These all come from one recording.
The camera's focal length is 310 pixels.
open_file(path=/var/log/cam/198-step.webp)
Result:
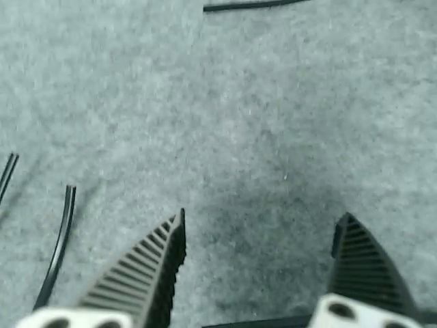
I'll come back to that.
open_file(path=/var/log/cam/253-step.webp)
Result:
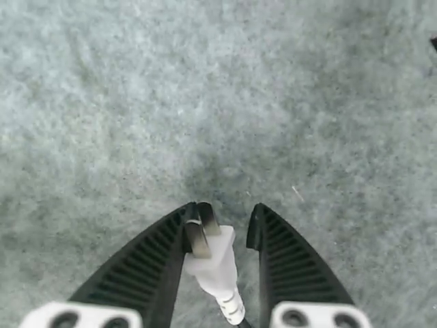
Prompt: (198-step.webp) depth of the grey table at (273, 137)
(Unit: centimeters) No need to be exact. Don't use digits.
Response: sixteen centimetres

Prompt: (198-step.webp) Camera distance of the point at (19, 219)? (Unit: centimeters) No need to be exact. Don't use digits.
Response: sixteen centimetres

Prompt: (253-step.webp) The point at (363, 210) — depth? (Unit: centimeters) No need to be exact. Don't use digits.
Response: thirteen centimetres

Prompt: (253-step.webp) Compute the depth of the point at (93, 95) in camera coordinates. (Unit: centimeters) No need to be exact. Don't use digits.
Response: twelve centimetres

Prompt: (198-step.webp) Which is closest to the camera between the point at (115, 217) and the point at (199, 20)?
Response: the point at (115, 217)

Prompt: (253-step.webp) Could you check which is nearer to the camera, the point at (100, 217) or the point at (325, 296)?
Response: the point at (325, 296)

